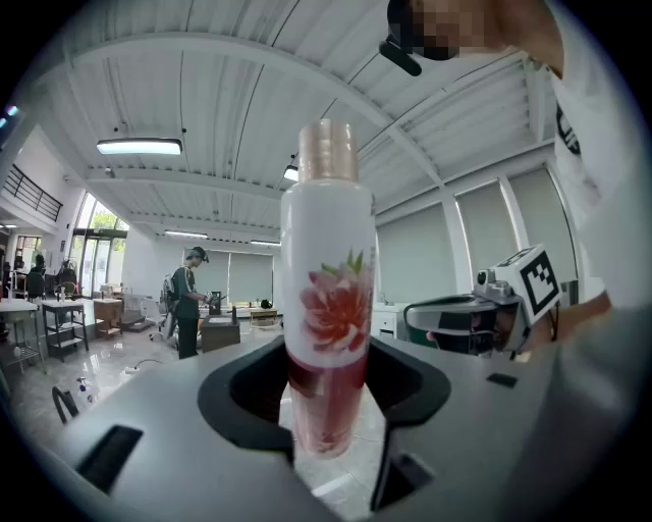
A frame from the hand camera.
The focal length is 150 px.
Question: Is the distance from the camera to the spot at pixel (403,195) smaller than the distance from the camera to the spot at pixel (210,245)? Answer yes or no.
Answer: yes

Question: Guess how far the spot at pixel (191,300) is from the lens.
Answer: 161 cm

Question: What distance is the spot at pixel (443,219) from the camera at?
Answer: 230 cm

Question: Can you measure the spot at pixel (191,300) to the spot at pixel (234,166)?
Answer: 197 cm

